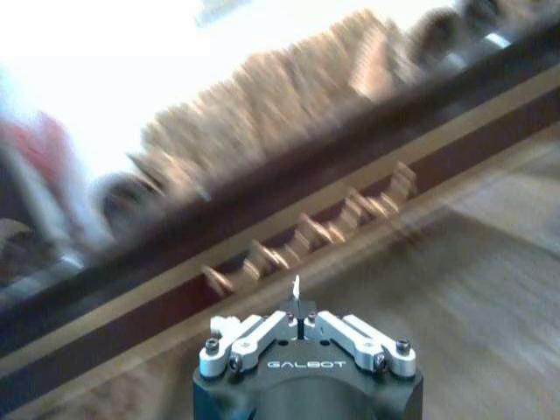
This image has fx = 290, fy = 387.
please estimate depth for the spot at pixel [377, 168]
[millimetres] 541
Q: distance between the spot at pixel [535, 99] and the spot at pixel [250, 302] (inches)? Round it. 25
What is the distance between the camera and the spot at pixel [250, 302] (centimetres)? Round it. 58
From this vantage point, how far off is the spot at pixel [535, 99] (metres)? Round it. 0.55
